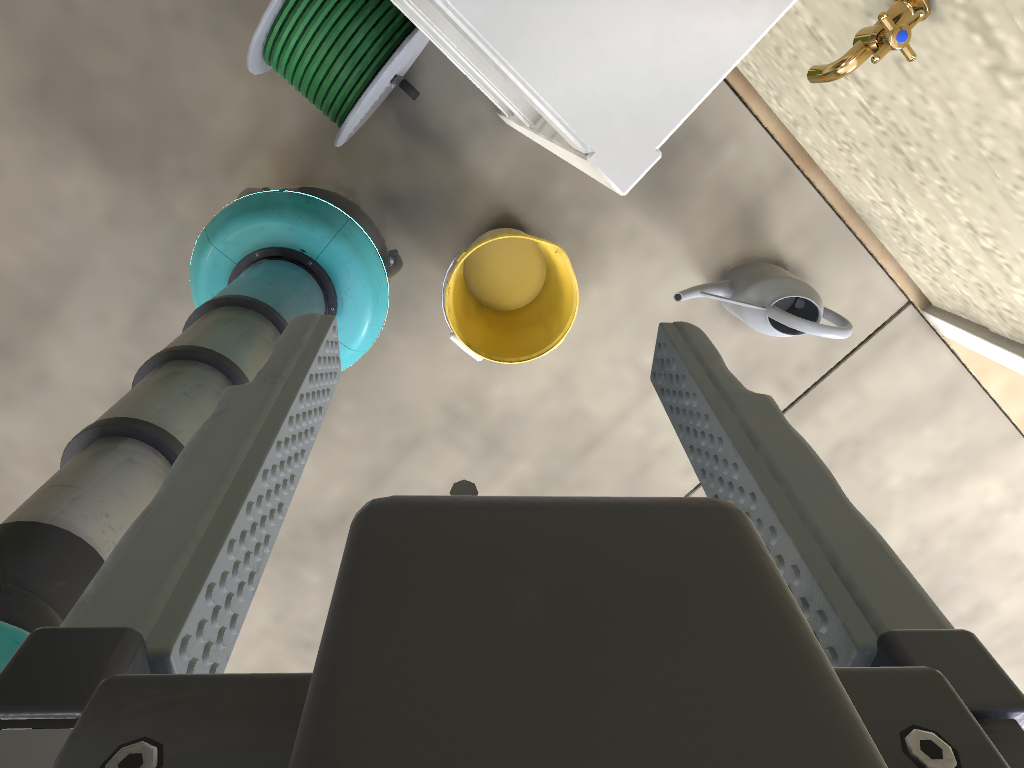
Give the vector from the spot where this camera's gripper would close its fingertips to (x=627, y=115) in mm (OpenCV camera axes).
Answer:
(73, -152, 222)

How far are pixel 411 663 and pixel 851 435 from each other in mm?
2069

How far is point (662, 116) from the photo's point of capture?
39.2 cm

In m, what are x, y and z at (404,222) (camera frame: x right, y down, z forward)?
(-0.253, -0.380, 1.530)

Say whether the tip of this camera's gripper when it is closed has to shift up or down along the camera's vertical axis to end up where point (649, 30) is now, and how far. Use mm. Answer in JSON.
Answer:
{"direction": "up", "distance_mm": 193}

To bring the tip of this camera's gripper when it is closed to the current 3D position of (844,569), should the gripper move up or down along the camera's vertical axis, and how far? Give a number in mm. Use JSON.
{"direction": "down", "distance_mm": 35}

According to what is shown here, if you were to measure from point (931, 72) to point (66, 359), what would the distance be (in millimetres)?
1854

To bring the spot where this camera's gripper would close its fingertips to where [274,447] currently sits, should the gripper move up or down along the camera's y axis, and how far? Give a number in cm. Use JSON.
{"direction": "down", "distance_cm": 2.0}

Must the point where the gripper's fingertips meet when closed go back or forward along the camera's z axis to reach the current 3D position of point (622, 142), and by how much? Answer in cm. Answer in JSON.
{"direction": "forward", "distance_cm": 22.8}

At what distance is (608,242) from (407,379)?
0.62 meters

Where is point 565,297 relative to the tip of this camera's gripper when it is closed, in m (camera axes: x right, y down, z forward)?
(0.121, -0.181, 1.266)

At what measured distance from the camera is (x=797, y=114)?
137.8 centimetres

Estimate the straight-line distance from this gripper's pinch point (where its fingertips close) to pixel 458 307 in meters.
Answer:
1.30

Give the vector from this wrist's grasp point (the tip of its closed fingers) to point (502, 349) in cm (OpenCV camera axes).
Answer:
(-1.8, -6.7, 128.1)

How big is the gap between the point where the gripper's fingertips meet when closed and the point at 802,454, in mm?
80

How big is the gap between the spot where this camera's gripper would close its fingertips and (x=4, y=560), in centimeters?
45.8

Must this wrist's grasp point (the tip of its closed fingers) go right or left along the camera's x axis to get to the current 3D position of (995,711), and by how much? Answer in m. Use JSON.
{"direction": "right", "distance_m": 0.056}

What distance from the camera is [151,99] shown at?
1389mm

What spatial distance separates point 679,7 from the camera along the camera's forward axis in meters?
0.37

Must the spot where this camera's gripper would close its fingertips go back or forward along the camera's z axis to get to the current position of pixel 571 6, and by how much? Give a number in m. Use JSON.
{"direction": "forward", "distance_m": 0.197}
